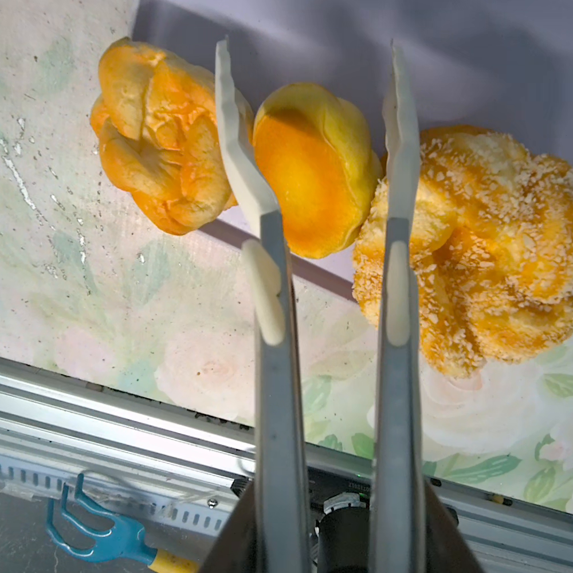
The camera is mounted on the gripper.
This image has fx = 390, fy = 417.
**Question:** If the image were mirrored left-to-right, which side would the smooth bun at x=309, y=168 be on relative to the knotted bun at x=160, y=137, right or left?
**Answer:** Left

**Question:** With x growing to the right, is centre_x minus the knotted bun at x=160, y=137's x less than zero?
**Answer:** No

